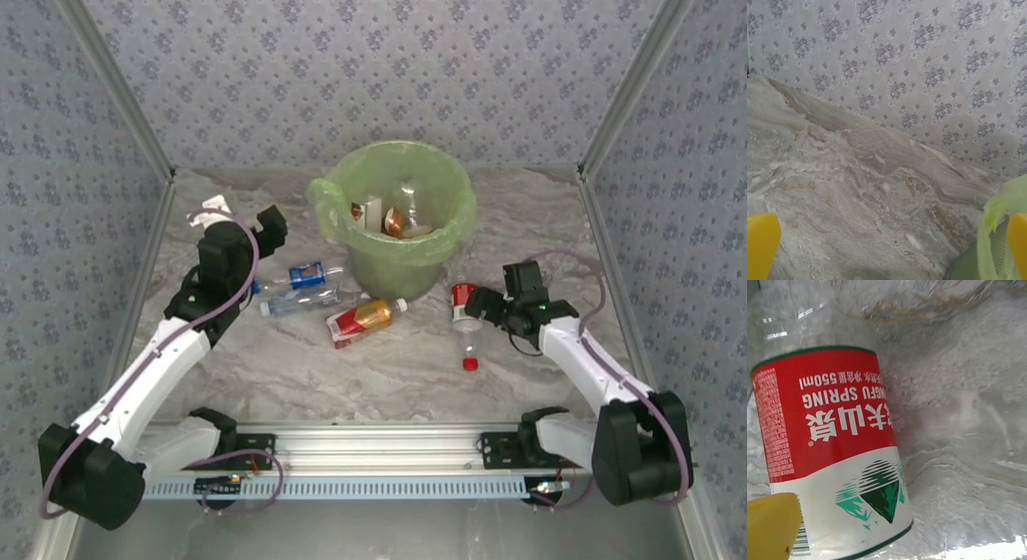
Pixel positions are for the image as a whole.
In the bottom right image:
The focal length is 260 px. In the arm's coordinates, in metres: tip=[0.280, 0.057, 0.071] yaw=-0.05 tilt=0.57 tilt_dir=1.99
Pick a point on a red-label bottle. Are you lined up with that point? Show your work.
Red-label bottle: pixel (828, 444)
Going straight down, the gripper lands at: (951, 470)
Gap right in the image ≈ -0.043 m
Gap up in the image ≈ 0.020 m
Image right, in the arm's axes = (cos(yaw), sin(yaw)) = (cos(-0.05), sin(-0.05)) = (0.999, -0.050)
Image up, in the arm's axes = (-sin(yaw), cos(yaw)) = (0.050, 0.999)
Move = gap right · image right + gap up · image up = -0.043 · (0.999, -0.050) + 0.020 · (0.050, 0.999) = (-0.042, 0.022) m
Target = tip + move = (0.280, 0.057) + (-0.042, 0.022) = (0.238, 0.079) m
Length of the move = √((-0.042)² + 0.022²) = 0.047 m
Lined up (within 0.02 m)? 0.047 ≥ 0.02, so no
